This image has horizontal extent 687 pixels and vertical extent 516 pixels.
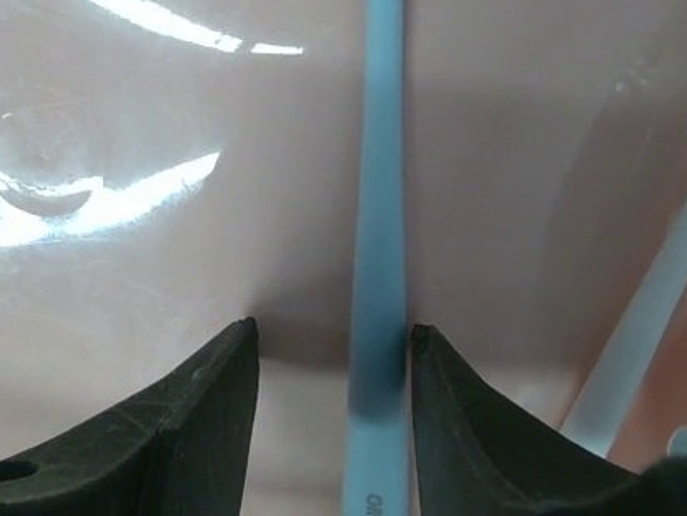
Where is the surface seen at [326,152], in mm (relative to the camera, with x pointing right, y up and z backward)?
(-3, 20, -136)

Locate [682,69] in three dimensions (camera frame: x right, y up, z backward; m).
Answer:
(0.061, 0.034, -0.128)

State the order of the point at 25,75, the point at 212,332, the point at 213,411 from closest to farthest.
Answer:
the point at 213,411 → the point at 25,75 → the point at 212,332

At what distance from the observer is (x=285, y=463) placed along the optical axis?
167 mm

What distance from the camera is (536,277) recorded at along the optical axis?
0.145m

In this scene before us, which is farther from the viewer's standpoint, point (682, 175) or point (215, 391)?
point (682, 175)

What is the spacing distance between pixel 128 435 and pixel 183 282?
6.3 cm

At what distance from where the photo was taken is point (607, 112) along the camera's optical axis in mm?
131

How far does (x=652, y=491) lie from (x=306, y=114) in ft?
0.356

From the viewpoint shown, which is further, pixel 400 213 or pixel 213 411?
pixel 400 213

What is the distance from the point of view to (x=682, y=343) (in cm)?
14.4

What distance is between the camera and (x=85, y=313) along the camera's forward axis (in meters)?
0.151

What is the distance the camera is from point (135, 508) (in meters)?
0.071

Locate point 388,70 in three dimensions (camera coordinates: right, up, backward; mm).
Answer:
(8, 33, -127)

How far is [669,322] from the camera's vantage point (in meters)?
0.145

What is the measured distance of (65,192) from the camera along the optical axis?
0.459 ft

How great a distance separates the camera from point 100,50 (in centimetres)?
12.8

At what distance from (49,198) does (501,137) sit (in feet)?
0.287

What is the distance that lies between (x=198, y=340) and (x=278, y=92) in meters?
0.056

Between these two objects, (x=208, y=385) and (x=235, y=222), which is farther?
(x=235, y=222)

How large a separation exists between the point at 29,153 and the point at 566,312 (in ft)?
0.362

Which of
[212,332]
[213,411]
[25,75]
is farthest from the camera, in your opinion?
[212,332]

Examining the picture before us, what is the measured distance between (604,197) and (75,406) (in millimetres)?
121
